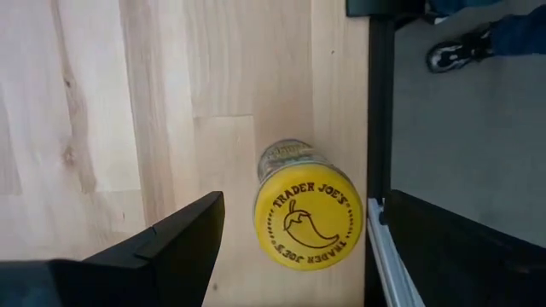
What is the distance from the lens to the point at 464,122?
1.08 m

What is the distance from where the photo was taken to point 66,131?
210 millimetres

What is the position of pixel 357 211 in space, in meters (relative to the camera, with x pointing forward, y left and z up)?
(0.119, -0.035, -0.024)

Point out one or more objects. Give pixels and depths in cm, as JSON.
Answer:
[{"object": "edge jar", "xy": [307, 225], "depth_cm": 11.7}]

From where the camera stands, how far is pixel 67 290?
0.126 ft

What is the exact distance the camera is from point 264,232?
0.12m

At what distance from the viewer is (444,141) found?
1.09 m

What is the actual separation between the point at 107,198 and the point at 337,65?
21.1 cm

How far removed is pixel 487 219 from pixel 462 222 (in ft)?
4.61

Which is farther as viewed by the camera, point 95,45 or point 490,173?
point 490,173

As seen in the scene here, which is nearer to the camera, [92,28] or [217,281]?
[92,28]

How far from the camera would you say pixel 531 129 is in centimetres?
110.4

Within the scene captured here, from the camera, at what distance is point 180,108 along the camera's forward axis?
0.21 m

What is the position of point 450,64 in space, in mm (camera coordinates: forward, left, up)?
(974, -625, 327)

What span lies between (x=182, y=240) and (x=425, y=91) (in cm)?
117.3

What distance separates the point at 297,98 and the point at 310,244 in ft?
0.41

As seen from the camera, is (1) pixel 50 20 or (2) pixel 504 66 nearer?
(1) pixel 50 20

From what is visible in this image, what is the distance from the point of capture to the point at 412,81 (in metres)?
1.04
